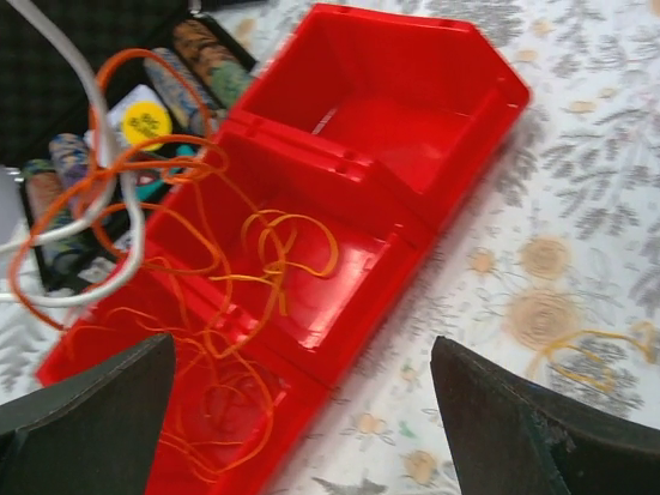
Q1. Could you estimate how far the red tray at (x=361, y=137) is from the fingertips of the gripper? (in cm) Tell me briefly.
A1. roughly 29.6 cm

Q2. Gripper needs to go left or right to reach the floral cloth at (x=576, y=234)? Tell me briefly.
A2. Looks like right.

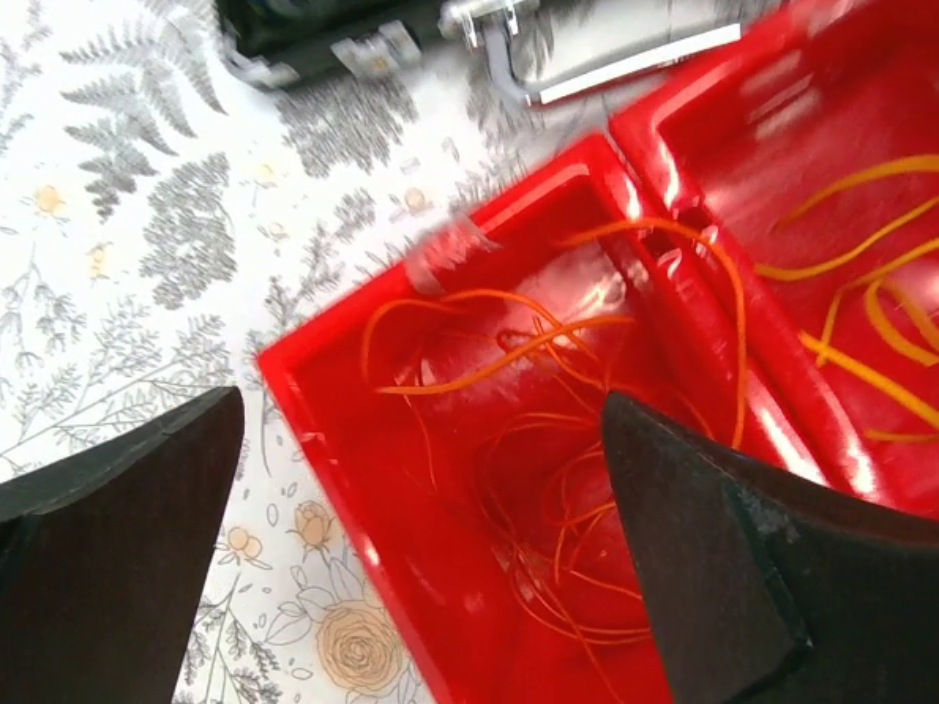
Q3. Could you estimate how far the red tray at (x=830, y=90) is from the fingertips of the gripper? (in cm) Tell me briefly.
A3. roughly 18.2 cm

Q4. Gripper needs to go left or right to reach the floral cloth at (x=147, y=217)? Tell me briefly.
A4. Looks like left.

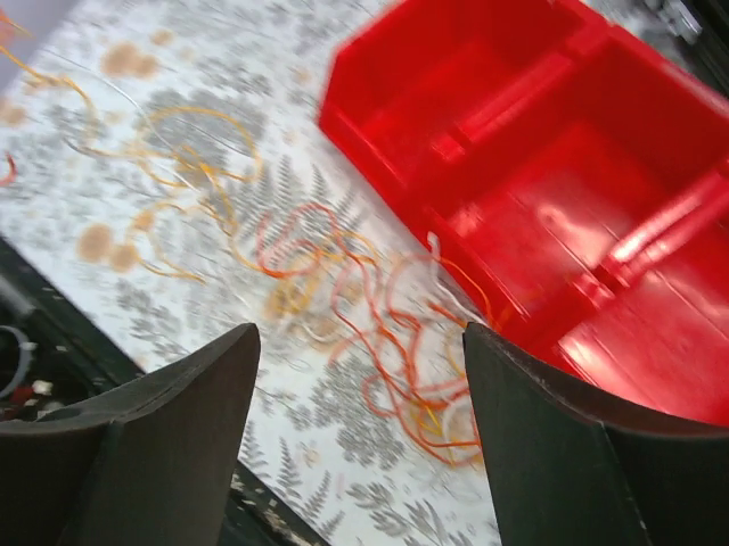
Q5. Could you estimate how far the red tray at (x=525, y=133) is from the fingertips of the gripper? (in cm) Tell me briefly.
A5. roughly 23.0 cm

